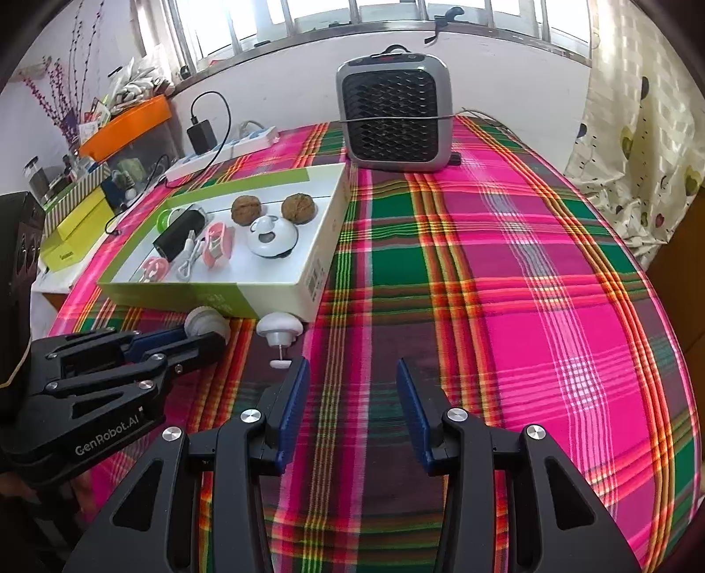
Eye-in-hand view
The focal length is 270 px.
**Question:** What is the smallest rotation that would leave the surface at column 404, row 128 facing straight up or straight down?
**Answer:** 84°

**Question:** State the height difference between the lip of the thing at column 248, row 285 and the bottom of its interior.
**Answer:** 35 millimetres

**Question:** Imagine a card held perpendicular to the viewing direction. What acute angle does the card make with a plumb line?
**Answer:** 48°

